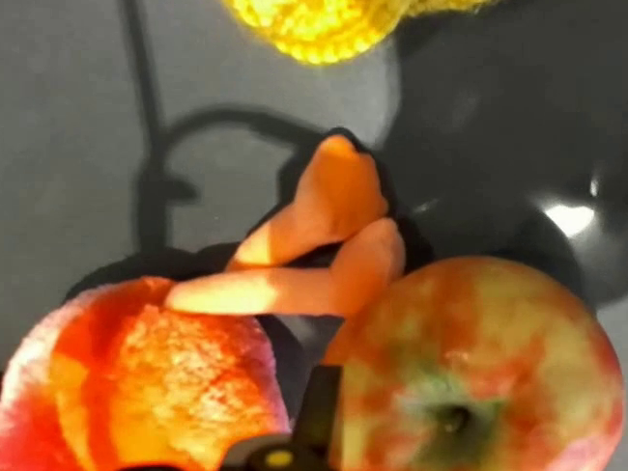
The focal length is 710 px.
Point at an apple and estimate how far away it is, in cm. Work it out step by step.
Pixel: (480, 403)
Edge pixels: (343, 327), (608, 457)
Size in pixels = √((608 − 343)² + (457 − 327)²) = 295 px
True size ≈ 8.1 cm
Distance = focal length × true size / size in pixels = 710 × 8.1 / 295 = 19.5 cm
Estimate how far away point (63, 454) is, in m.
0.216
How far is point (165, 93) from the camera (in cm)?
24.2
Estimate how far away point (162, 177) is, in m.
0.253
